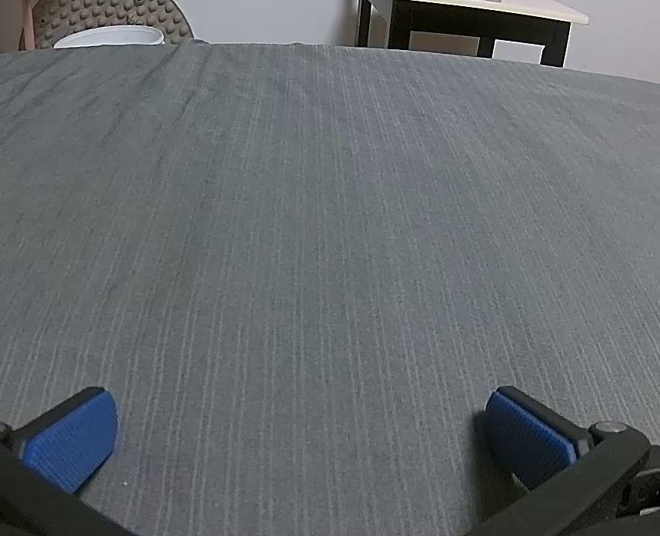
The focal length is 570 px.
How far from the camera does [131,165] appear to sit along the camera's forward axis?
0.769 feet

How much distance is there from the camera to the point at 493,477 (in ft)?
0.424

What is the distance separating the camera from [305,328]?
0.167 metres

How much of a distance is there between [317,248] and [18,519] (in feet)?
0.479

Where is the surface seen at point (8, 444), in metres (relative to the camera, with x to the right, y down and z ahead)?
(-0.057, 0.032, 0.087)

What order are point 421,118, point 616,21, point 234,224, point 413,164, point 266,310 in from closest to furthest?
point 266,310, point 234,224, point 413,164, point 421,118, point 616,21

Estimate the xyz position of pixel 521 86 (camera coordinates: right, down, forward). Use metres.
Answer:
(0.128, -0.119, 0.351)

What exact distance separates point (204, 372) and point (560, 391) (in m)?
0.100

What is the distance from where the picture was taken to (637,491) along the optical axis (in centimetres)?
8.3

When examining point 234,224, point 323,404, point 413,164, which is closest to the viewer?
point 323,404

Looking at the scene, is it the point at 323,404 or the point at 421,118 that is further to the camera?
the point at 421,118

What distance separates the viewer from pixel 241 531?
0.115 metres

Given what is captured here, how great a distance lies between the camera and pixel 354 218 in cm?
21.4

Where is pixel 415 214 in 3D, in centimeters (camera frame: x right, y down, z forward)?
(3.3, -2.0, 22.0)

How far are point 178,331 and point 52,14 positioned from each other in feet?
4.696

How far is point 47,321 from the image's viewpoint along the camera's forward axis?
0.160 metres

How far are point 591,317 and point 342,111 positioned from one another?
171 millimetres

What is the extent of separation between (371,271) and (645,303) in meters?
0.103

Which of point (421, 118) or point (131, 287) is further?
point (421, 118)

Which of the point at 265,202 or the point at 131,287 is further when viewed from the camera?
the point at 265,202

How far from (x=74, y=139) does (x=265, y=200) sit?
109 millimetres

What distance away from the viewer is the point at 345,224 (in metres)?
0.211

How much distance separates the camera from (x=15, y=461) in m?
0.074
